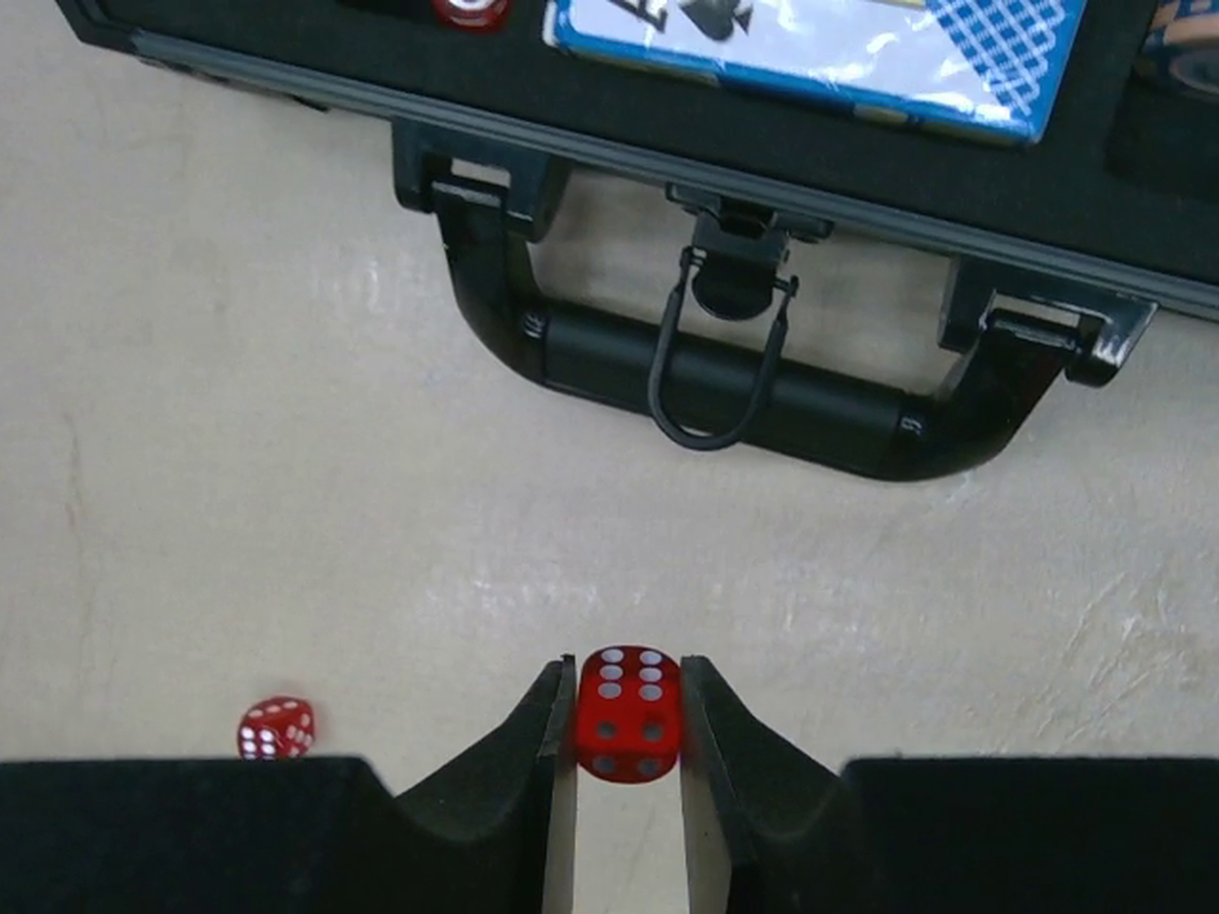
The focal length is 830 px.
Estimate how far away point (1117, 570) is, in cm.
21.4
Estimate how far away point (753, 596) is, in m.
0.236
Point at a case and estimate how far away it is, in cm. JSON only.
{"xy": [298, 86], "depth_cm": 17.5}
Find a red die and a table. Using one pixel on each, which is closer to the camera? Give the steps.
Red die: pixel (629, 709), depth ≈ 12.3 cm
Table: pixel (109, 476), depth ≈ 27.3 cm
Compare the depths: 12.3 < 27.3
Closer to the camera: red die
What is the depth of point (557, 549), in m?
0.245
